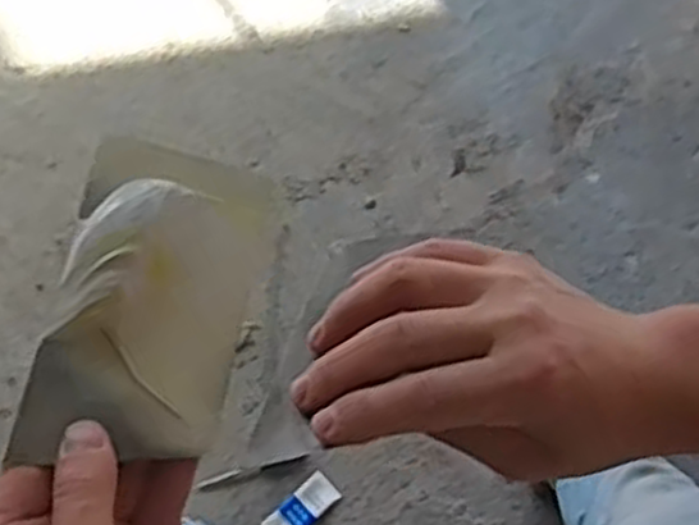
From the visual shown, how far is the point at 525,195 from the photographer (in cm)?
162.5

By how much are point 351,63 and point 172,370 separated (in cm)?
138.7

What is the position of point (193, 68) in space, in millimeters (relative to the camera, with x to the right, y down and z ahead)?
(-273, -341, 1735)

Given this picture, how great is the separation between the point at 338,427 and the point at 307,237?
1263 millimetres

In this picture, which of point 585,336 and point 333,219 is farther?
point 333,219

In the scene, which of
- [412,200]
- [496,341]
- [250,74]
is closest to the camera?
[496,341]

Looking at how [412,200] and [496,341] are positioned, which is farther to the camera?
[412,200]

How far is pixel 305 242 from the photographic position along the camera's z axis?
5.325 ft

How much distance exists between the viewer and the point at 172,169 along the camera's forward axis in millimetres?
417

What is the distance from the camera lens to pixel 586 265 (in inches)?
61.97

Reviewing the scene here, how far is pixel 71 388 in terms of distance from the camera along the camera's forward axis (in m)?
0.38

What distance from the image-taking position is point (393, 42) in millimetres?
1723

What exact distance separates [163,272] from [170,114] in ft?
4.44

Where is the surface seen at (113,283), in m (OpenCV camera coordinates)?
(-0.092, 0.008, 0.383)

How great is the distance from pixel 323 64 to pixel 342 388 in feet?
4.62

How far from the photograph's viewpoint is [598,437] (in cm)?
36.8

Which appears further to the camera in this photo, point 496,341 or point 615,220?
point 615,220

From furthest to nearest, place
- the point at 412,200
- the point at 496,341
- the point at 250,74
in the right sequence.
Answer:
the point at 250,74 → the point at 412,200 → the point at 496,341

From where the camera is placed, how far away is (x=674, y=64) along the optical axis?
169.7 cm

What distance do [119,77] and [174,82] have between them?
9.5cm

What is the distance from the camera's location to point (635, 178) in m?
1.64

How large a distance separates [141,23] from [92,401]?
4.875ft

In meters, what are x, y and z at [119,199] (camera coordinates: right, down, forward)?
(-0.094, -0.026, 0.403)
